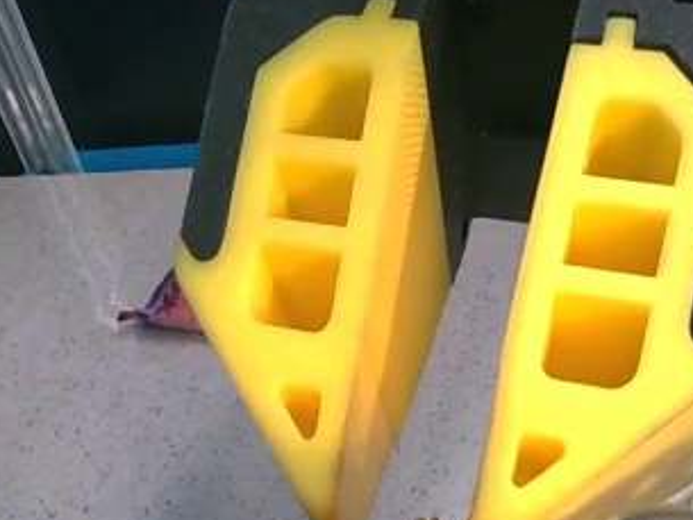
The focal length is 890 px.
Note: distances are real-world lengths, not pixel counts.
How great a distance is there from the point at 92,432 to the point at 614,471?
1.461 feet

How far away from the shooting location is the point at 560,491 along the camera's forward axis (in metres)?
0.091

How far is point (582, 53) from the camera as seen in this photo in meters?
0.102

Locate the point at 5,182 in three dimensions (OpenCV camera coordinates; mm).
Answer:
(-318, -71, 857)

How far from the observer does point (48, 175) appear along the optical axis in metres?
0.848

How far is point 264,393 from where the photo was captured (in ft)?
0.335

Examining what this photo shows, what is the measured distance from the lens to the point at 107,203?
30.17 inches

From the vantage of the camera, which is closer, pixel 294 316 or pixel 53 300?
pixel 294 316

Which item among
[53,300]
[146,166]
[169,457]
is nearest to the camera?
[169,457]

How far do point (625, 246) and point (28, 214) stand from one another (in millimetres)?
747

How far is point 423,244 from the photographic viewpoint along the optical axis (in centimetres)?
12.7

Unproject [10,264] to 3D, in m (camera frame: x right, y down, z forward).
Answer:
(-0.259, 0.004, 0.705)

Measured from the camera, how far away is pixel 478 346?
48.7 cm

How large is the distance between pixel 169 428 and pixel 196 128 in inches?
17.22

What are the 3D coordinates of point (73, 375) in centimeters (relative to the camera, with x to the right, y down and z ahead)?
(-16.5, 7.1, 55.0)

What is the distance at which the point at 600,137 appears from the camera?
0.335 feet

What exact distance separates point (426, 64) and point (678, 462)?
5.9cm

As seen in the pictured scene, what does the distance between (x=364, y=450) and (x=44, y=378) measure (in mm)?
486

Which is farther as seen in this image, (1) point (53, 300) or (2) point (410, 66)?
(1) point (53, 300)

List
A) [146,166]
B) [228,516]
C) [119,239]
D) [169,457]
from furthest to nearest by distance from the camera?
[146,166], [119,239], [169,457], [228,516]

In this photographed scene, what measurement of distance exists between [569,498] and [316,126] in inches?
2.22

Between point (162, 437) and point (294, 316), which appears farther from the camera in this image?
point (162, 437)

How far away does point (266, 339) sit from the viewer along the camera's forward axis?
104 millimetres
